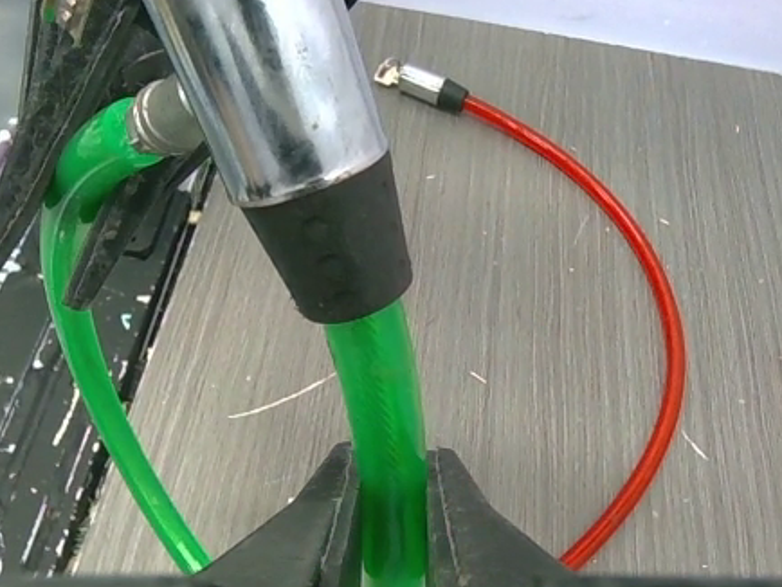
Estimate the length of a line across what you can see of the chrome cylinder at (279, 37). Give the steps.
Real span ≈ 2.1 cm
Endpoints: (180, 80), (344, 10)
Span in pixels = sqrt((344 - 180)^2 + (80 - 10)^2) = 178 px
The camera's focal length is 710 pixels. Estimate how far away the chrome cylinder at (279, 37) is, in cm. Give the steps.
Distance from the camera = focal length * real span / span in pixels = 710 * 2.1 / 178 = 8.4 cm
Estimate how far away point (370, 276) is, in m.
0.096
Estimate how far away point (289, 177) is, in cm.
8.6
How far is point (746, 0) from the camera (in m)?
0.694
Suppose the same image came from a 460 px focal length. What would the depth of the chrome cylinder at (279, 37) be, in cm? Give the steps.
Distance from the camera = focal length * real span / span in pixels = 460 * 2.1 / 178 = 5.4 cm
